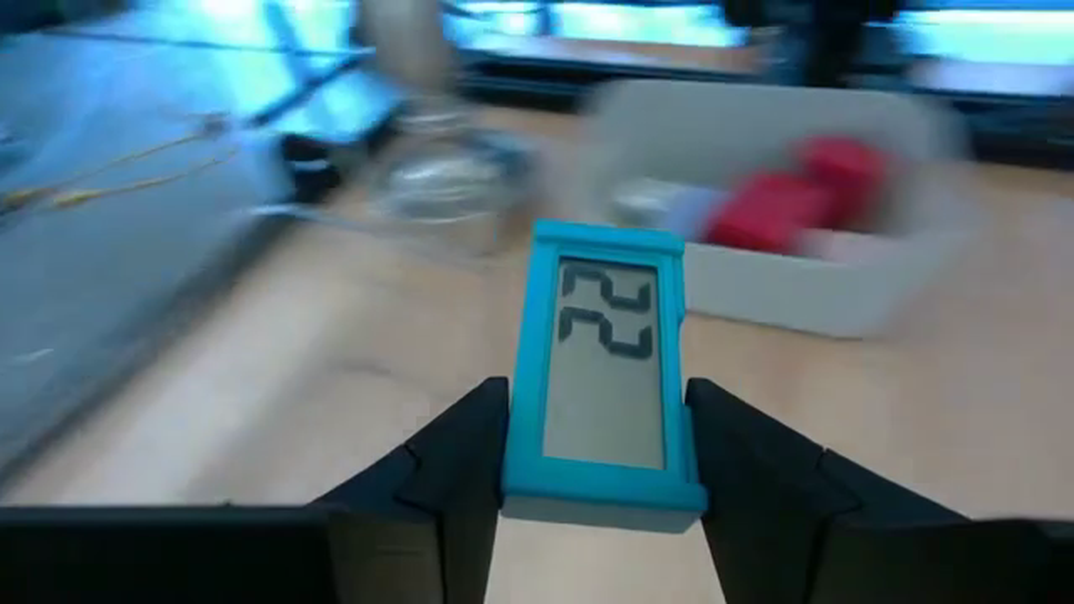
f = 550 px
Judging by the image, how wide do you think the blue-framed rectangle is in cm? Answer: Around 3.1 cm, I'd say.
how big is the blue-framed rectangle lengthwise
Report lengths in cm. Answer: It measures roughly 6.2 cm.
